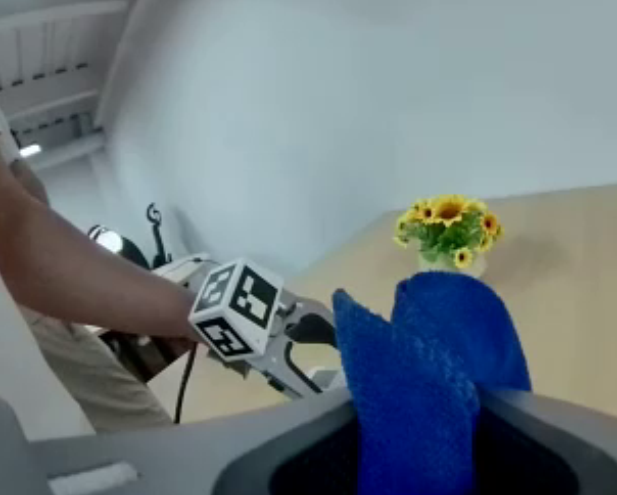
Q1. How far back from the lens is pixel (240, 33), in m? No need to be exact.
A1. 1.42 m

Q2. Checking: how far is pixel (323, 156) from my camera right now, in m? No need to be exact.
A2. 1.34 m

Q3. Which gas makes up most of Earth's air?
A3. Nitrogen

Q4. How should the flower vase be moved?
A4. Grip it gently by its base and keep it upright so the flowers aren't crushed.

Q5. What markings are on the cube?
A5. Black and white square marker patterns

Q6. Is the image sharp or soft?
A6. Rather soft and slightly blurry

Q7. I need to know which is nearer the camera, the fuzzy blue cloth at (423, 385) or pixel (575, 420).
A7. pixel (575, 420)

